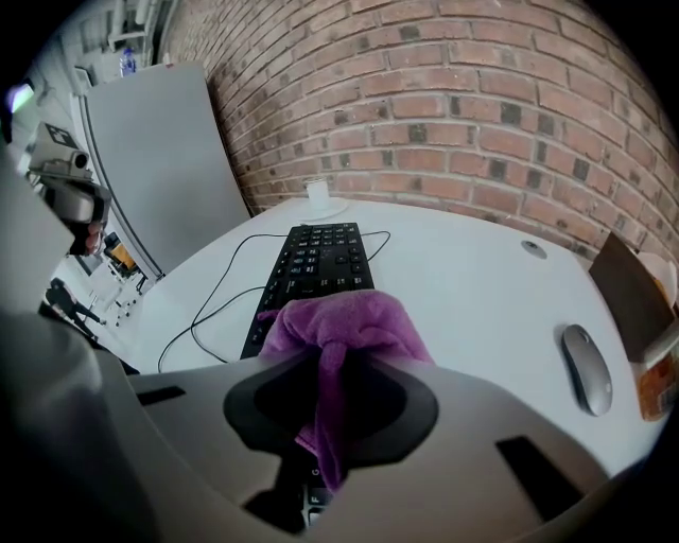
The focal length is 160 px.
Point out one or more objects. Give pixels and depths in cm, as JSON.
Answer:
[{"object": "cloth", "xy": [340, 323], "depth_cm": 9.7}, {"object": "keyboard", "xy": [318, 260], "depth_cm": 21.1}]

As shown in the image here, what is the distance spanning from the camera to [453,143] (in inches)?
9.25

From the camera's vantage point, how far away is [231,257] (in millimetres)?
309

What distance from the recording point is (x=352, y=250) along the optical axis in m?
0.22

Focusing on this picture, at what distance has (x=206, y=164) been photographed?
0.49 m

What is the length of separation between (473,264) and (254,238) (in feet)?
1.44

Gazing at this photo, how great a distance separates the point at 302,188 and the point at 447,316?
0.58 metres

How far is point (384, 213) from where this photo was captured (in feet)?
1.14

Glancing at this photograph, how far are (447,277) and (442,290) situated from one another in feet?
0.08

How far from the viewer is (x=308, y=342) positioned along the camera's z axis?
4.04 inches

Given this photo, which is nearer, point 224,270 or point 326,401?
point 326,401

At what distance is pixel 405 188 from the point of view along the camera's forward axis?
0.36m

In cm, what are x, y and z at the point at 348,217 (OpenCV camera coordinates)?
(2.6, -11.4, 35.5)

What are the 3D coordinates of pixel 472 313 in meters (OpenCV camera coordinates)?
(0.145, 0.049, 0.138)

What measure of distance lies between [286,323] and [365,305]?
59mm

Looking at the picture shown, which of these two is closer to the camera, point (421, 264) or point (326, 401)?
point (326, 401)

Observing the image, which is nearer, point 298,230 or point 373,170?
point 298,230

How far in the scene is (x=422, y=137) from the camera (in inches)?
10.31
